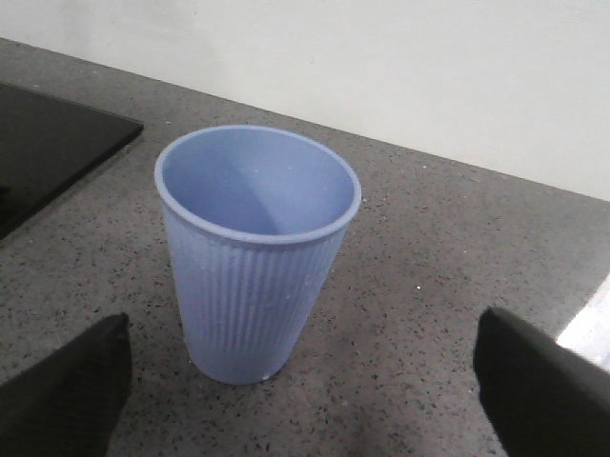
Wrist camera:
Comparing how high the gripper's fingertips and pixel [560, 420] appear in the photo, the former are higher.
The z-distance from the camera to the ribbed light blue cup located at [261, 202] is 9 in.
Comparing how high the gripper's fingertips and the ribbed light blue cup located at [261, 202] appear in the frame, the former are lower.
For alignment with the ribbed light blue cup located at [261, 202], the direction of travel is left.
